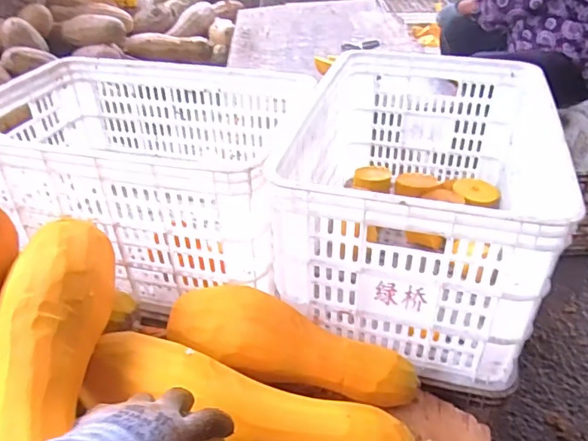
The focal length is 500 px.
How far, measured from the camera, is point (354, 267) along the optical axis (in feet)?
2.06

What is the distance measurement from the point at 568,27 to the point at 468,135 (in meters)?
0.74

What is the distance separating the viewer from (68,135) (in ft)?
3.27

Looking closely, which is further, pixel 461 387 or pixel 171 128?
pixel 171 128

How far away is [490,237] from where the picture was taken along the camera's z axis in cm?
53.1

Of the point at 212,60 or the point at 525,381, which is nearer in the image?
the point at 525,381

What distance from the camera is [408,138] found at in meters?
1.03

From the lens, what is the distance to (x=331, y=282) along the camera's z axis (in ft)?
2.14

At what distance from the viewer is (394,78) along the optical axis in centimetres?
97.1

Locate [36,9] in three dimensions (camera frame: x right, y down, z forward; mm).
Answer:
(-973, -798, 1892)

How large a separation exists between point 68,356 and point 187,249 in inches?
9.15

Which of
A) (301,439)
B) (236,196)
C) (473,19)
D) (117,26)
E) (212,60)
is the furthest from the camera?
(212,60)

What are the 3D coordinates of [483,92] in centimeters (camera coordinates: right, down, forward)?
(35.9, -24.1, 94.0)

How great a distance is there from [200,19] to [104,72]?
1.47m

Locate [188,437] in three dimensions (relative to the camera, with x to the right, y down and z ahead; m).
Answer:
(-0.084, 0.174, 0.399)

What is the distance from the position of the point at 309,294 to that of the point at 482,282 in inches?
8.72

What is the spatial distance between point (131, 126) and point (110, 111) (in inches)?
1.93

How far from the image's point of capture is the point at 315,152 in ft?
2.66

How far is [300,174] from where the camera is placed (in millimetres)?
734

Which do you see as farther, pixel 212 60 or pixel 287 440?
pixel 212 60

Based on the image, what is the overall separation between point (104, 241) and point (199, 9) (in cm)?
190.5

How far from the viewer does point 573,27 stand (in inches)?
55.71

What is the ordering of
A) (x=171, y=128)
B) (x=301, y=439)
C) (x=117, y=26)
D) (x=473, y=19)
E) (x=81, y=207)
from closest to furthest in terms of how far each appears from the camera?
(x=301, y=439) < (x=81, y=207) < (x=171, y=128) < (x=473, y=19) < (x=117, y=26)
